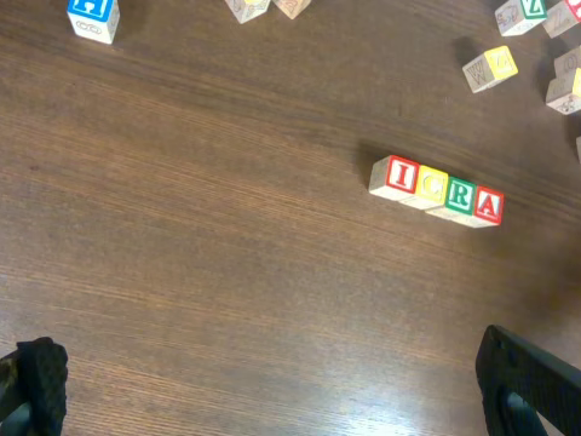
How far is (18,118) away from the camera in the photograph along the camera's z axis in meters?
0.293

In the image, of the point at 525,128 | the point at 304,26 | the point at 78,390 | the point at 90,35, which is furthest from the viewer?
the point at 525,128

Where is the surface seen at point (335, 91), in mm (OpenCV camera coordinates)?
(43, -121, 381)

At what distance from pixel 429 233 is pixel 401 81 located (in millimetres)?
155

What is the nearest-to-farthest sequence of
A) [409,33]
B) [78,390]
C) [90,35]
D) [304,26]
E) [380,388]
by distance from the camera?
[78,390], [90,35], [380,388], [304,26], [409,33]

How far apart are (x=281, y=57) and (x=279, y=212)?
0.147m

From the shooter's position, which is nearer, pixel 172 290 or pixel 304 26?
pixel 172 290

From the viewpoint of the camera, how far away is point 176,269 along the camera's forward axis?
0.314 metres

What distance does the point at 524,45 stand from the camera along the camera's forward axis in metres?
0.463

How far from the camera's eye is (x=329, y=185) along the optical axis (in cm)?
36.5

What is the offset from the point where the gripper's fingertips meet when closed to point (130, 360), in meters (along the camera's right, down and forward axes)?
(-0.116, 0.077, 0.200)

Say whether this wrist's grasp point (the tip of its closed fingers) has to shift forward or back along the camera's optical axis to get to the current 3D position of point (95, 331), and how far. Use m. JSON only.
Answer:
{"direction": "forward", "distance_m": 0.195}

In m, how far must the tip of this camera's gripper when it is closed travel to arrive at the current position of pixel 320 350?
0.262

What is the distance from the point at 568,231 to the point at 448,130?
0.174 m

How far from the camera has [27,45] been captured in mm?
303

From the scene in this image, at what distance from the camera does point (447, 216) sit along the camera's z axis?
0.389 m

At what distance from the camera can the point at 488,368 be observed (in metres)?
0.092

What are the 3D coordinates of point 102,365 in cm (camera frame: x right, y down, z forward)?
(-14.4, 11.2, 28.8)

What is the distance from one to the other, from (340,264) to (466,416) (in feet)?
0.610

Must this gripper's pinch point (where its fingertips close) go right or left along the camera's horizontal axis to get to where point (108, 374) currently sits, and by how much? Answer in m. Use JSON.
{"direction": "left", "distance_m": 0.131}

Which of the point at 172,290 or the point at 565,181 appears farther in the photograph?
the point at 565,181

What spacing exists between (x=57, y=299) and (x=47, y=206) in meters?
0.072

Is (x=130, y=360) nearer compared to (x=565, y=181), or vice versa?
(x=130, y=360)

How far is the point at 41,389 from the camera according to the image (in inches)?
3.10

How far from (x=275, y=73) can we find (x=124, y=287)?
23.1cm

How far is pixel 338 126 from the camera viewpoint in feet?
1.234

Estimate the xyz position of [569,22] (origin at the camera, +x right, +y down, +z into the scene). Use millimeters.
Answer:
(307, -216, 456)
